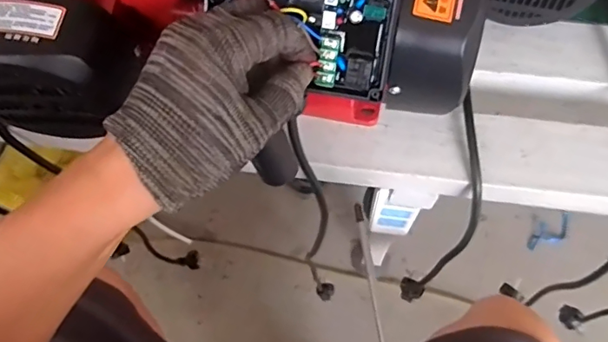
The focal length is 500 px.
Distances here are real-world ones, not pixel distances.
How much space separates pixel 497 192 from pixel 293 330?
782mm

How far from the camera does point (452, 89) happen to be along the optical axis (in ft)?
1.10

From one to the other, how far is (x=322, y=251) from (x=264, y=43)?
84.4 cm

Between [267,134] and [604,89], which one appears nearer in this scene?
[267,134]

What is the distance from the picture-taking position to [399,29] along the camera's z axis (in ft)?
1.02

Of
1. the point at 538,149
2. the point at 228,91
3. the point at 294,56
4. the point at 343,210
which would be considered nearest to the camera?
the point at 228,91

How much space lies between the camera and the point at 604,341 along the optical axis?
1043 millimetres

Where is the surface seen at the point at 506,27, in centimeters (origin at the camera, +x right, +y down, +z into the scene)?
(17.7, -12.6, 42.2)

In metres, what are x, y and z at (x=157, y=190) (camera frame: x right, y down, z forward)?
(-0.076, 0.009, 0.265)

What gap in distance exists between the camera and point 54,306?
11.37 inches

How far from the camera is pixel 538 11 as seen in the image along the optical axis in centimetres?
39.7

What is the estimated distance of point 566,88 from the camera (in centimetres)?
41.8

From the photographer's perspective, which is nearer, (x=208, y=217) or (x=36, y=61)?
(x=36, y=61)

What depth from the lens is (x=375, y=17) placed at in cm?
30.0

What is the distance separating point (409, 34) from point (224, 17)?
0.382 ft

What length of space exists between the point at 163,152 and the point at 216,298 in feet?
3.02

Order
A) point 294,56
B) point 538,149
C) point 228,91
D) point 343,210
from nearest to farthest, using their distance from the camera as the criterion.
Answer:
point 228,91, point 294,56, point 538,149, point 343,210

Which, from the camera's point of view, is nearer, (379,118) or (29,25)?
(29,25)

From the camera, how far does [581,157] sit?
393mm

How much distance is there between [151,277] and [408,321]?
550 millimetres

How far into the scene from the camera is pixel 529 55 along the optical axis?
0.42m

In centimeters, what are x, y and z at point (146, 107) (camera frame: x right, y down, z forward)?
(-8.2, -3.4, 26.4)

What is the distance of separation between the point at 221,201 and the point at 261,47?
2.846 feet
